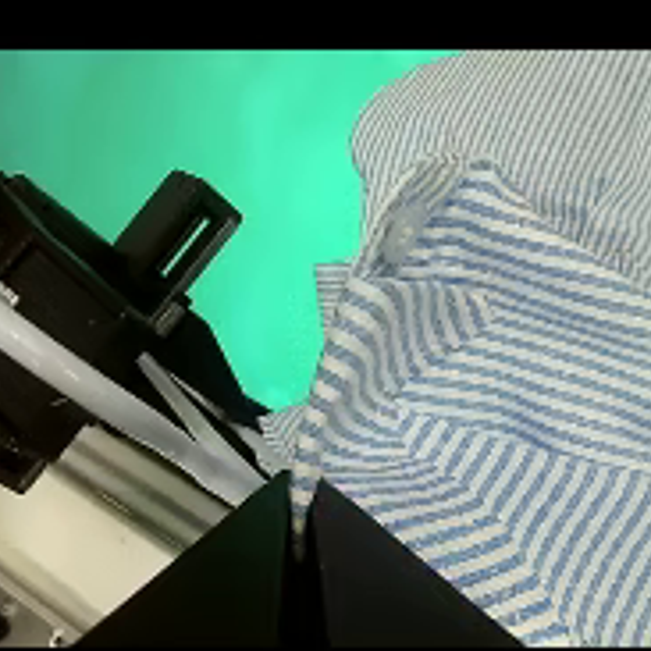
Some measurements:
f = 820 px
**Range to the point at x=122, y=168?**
21.2 inches

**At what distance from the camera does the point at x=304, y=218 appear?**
19.2 inches

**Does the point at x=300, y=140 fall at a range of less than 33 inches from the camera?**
yes

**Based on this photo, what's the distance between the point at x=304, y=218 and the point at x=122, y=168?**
5.4 inches

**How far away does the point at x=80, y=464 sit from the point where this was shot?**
21.2 inches

